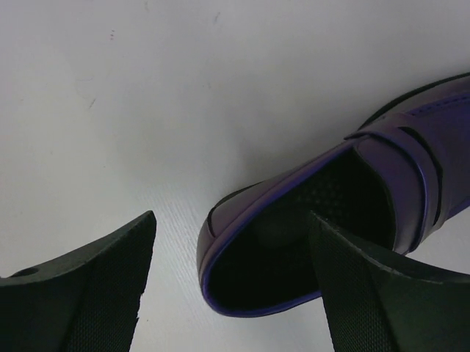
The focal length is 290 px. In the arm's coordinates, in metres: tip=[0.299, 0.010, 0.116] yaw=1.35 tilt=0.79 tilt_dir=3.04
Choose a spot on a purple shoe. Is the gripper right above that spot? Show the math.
Purple shoe: pixel (393, 181)
Spot straight below the gripper: (235, 206)
Gap right in the picture ≈ 0.086 m
Gap up in the picture ≈ 0.017 m
Picture right, in the arm's axes = (cos(yaw), sin(yaw)) = (cos(1.35), sin(1.35)) = (0.219, 0.976)
Picture up, in the arm's axes = (-sin(yaw), cos(yaw)) = (-0.976, 0.219)
Move = gap right × picture right + gap up × picture up = 0.086 × (0.219, 0.976) + 0.017 × (-0.976, 0.219) = (0.002, 0.088) m
Target = tip + move = (0.299, 0.010) + (0.002, 0.088) = (0.301, 0.098) m
Distance to move = √(0.002² + 0.088²) = 0.088 m
Lined up (within 0.02 m)? 0.088 ≥ 0.02, so no
